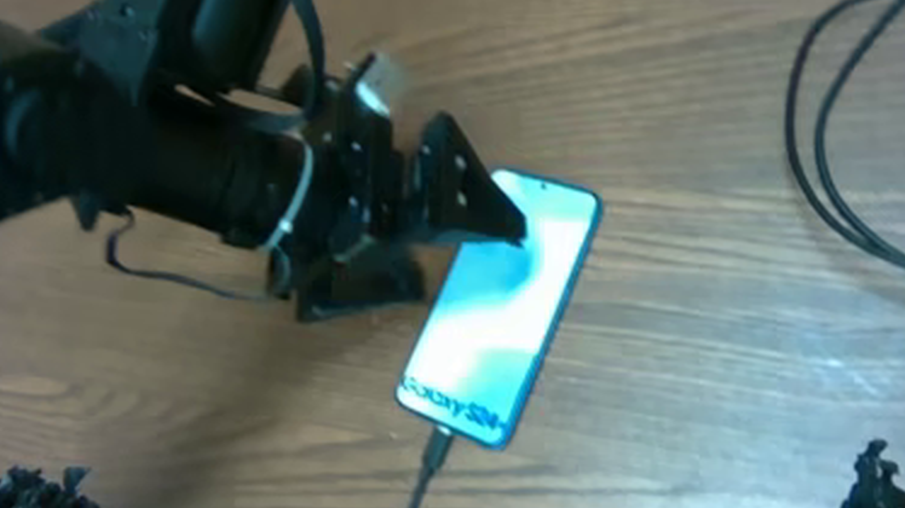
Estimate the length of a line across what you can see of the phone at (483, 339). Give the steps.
Real size ≈ 15.9 cm
Endpoints: (447, 427), (550, 179)
Size in pixels = √((550 − 447)² + (427 − 179)²) = 269 px
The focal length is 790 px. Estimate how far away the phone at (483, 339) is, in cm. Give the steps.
Distance = focal length × real size ÷ size in pixels = 790 × 15.9 ÷ 269 = 46.7 cm
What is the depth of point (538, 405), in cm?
44.1
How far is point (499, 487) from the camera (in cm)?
43.2
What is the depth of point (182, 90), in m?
0.364
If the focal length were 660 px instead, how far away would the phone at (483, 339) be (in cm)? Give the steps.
Distance = focal length × real size ÷ size in pixels = 660 × 15.9 ÷ 269 = 39.0 cm
